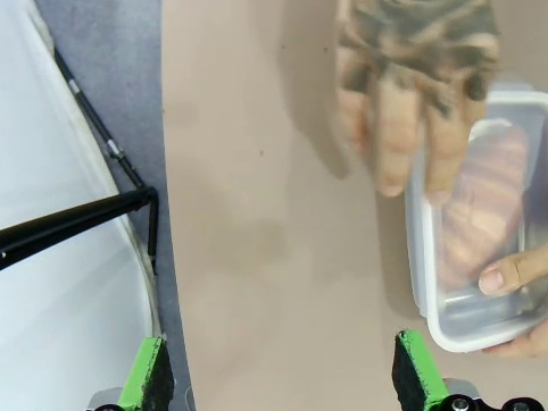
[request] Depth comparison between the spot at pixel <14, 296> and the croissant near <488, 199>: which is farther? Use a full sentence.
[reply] When the spot at pixel <14, 296> and the croissant near <488, 199> are compared by camera distance, the farther is the spot at pixel <14, 296>.
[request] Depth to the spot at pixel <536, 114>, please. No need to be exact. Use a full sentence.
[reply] From the lens, the spot at pixel <536, 114> is about 0.29 meters away.
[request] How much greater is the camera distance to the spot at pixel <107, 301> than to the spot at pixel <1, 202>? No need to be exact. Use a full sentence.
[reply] The spot at pixel <107, 301> is more remote from the camera than the spot at pixel <1, 202> by 0.20 meters.
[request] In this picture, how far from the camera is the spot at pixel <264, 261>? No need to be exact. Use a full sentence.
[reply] The spot at pixel <264, 261> lies at roughly 0.34 meters from the camera.
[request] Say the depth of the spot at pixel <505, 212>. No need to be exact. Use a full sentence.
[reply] The distance between the camera and the spot at pixel <505, 212> comes out to 0.28 meters.
